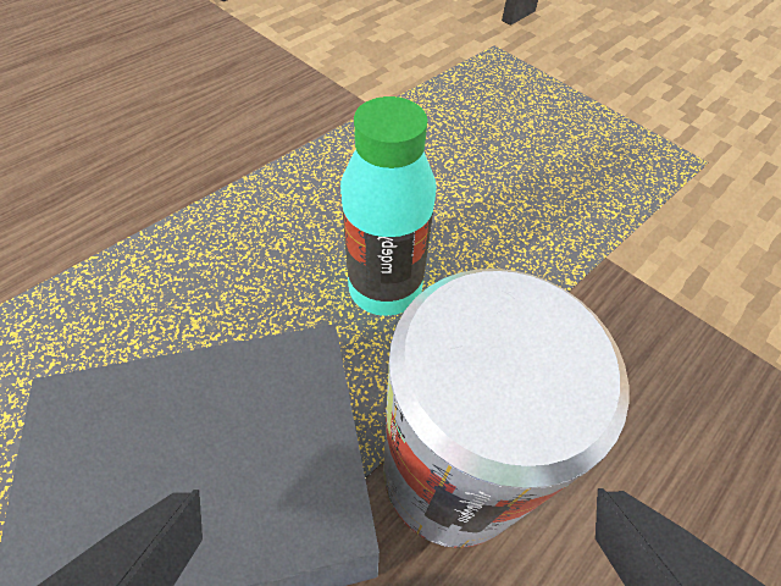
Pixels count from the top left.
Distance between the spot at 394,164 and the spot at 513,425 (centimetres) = 11.9
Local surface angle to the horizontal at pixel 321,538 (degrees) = 0
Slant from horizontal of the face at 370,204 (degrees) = 68
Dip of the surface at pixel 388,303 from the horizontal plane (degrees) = 89
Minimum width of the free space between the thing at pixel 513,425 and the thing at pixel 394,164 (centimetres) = 5.9
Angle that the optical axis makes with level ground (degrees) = 56
